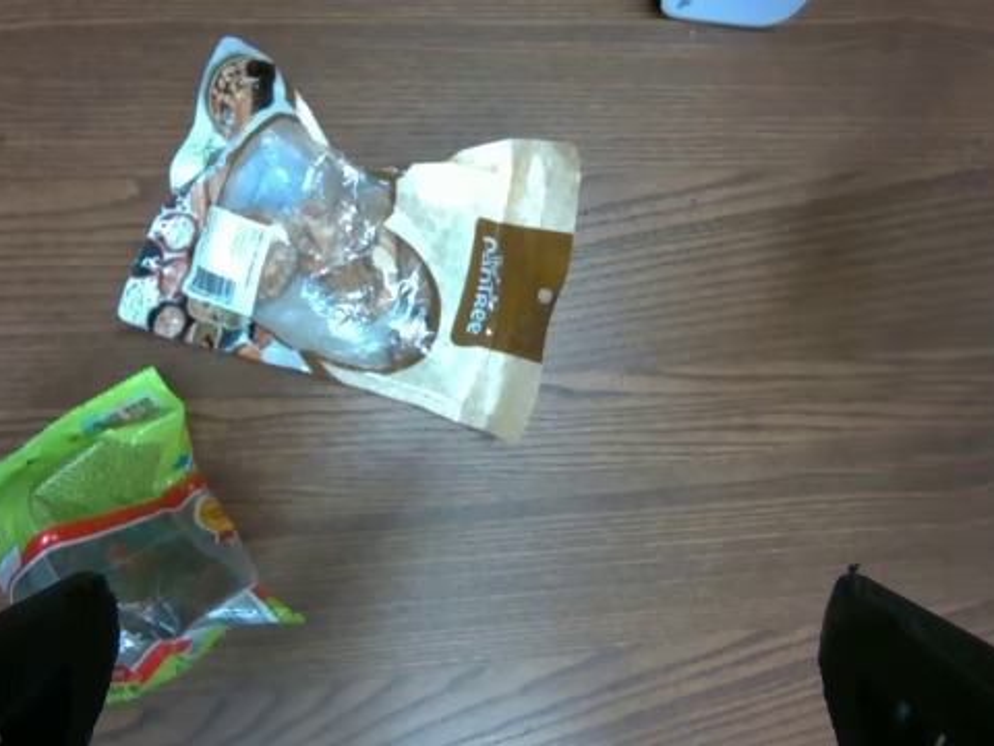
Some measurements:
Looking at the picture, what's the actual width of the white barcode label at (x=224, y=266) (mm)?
about 35 mm
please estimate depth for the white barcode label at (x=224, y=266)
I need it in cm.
about 34.0 cm
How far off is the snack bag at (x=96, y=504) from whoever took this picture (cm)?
about 30.8 cm
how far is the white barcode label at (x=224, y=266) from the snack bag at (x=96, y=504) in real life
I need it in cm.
about 12.9 cm
